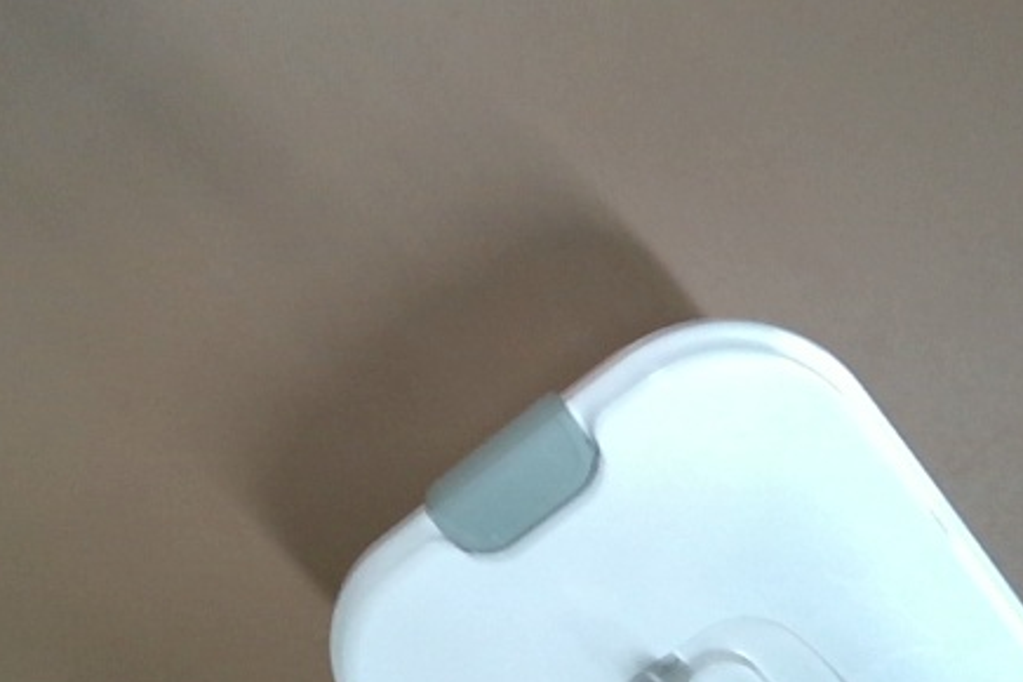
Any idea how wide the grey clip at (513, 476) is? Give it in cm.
3.7cm
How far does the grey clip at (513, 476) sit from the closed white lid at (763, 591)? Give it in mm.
108mm
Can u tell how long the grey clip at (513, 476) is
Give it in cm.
6.6cm
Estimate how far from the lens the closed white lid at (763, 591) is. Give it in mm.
353mm
